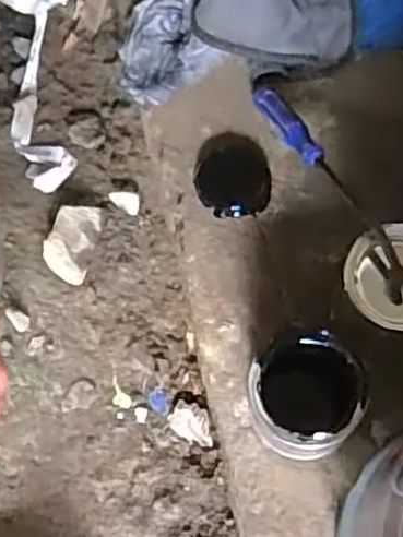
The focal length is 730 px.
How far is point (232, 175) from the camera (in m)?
0.574
